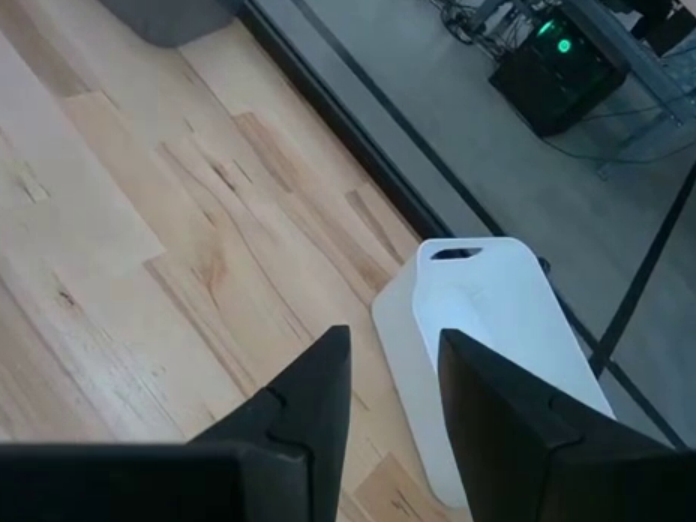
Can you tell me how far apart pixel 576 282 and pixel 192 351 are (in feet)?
6.970

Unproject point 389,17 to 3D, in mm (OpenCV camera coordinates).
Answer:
(217, -1277, 2556)

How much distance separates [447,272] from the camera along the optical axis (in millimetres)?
447

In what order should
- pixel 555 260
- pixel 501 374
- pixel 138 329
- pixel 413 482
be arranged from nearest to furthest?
pixel 501 374 < pixel 138 329 < pixel 413 482 < pixel 555 260

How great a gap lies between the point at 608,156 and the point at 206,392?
10.434ft

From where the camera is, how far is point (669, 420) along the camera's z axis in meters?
1.980

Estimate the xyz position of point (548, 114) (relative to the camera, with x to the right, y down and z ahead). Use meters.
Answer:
(1.076, -0.786, 2.616)

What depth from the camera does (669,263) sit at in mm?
2677

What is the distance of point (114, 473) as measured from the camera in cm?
3.6

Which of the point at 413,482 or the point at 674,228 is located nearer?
the point at 413,482

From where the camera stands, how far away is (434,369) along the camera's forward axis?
1.136ft

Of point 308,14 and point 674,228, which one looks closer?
point 308,14

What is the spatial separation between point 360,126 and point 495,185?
1847mm

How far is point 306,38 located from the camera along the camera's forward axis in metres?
2.117

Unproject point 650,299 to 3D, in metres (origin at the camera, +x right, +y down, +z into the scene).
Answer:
(1.484, 0.188, 2.380)

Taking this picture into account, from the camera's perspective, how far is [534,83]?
259.5 centimetres

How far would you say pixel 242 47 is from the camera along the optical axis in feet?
1.657

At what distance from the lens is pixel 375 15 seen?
2.486 metres

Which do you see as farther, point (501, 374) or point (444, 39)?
point (444, 39)

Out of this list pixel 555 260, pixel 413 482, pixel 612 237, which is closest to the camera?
pixel 413 482

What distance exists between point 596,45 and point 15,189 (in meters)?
2.742

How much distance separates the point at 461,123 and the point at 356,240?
207.4cm

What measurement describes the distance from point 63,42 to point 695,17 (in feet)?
9.753
